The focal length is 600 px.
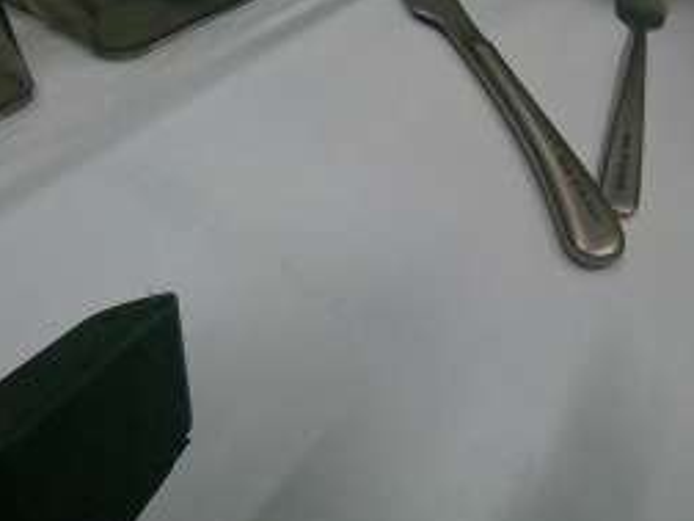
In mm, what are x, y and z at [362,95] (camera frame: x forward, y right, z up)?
(212, 6, 58)

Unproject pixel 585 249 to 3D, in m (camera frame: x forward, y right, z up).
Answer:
(0.163, 0.068, 0.003)

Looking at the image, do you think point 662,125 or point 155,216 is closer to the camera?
point 155,216

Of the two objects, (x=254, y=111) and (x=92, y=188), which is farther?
(x=254, y=111)

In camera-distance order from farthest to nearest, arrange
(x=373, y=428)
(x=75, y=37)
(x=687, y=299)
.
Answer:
1. (x=75, y=37)
2. (x=687, y=299)
3. (x=373, y=428)

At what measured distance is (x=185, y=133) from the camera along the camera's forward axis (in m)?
0.19

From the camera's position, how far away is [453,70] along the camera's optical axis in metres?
0.23

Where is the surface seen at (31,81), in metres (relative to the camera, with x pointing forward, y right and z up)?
(0.196, -0.095, 0.054)

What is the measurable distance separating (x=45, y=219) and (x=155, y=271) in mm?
35

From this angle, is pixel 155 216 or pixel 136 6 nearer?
pixel 155 216

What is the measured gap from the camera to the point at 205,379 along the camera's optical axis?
0.453 ft

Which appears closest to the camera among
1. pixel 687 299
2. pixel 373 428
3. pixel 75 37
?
pixel 373 428

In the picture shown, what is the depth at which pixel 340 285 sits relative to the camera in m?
0.16

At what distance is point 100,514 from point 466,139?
0.16m

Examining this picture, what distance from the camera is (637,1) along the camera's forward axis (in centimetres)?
26.5

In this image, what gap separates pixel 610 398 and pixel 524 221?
0.06m

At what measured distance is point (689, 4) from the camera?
0.918ft

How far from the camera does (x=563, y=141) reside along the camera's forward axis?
7.66 inches

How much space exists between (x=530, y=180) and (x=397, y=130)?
4.7cm

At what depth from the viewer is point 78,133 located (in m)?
0.19

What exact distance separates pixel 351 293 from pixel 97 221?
0.07m

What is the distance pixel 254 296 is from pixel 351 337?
0.088ft

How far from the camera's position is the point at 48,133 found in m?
0.19
